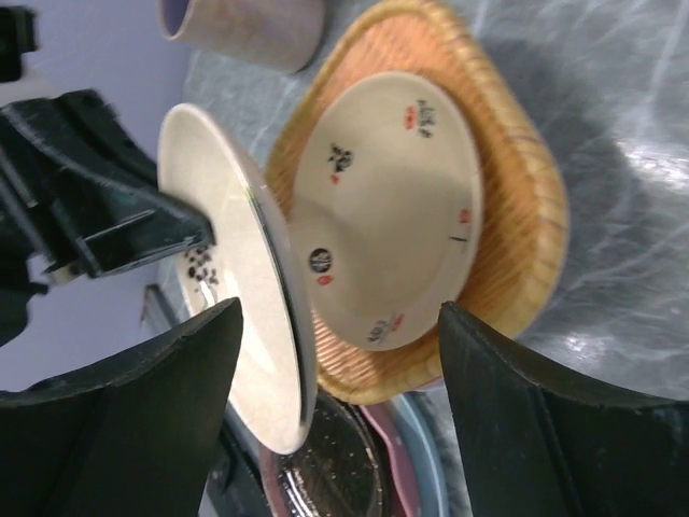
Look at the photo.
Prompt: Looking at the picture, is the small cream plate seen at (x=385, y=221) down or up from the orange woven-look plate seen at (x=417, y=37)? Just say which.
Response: Down

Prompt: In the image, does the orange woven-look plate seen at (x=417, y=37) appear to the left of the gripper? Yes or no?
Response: No

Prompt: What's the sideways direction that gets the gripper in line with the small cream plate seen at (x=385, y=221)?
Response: Right

